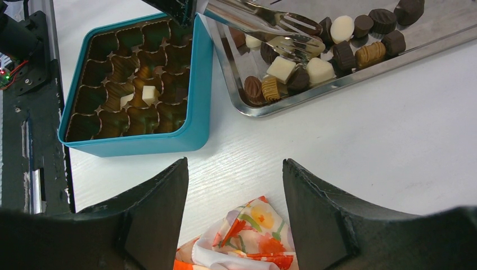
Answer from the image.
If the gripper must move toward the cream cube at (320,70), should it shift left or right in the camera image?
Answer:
right
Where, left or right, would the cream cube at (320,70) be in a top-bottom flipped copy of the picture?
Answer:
right
